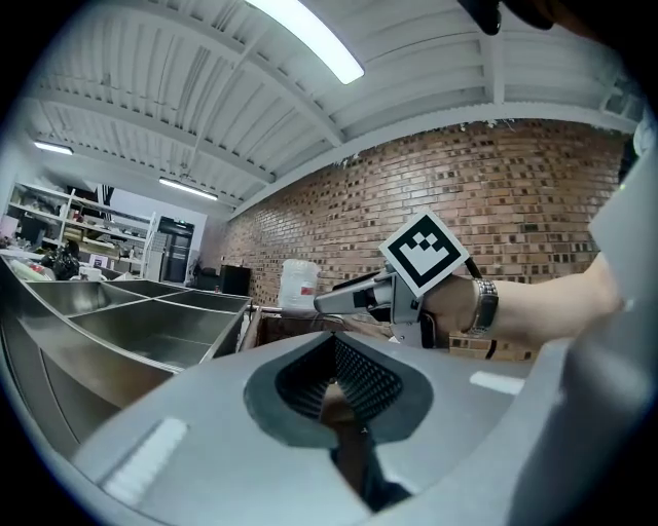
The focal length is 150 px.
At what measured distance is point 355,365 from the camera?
0.080 metres

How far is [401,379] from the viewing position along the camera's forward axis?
0.050m

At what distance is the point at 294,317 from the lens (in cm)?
58.1

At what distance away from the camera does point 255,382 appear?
48 mm

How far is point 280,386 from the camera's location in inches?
2.12
